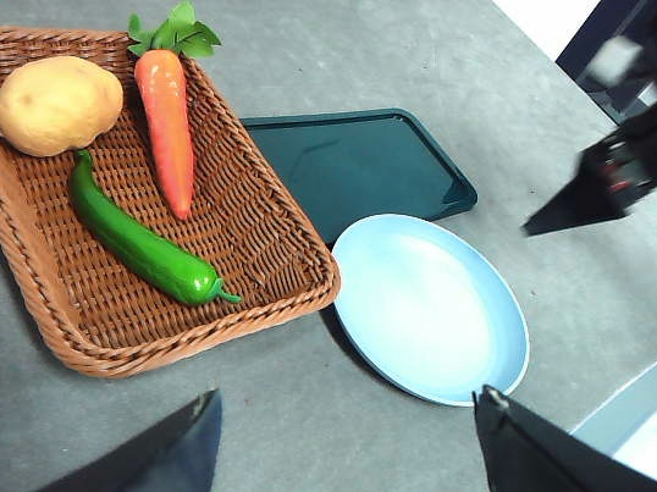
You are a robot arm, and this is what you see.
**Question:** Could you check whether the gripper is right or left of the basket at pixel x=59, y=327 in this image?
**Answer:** right

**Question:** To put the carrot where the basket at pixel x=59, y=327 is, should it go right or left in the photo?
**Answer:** left

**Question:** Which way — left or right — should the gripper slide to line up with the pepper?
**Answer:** left

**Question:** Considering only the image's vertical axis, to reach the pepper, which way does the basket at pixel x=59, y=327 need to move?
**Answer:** up

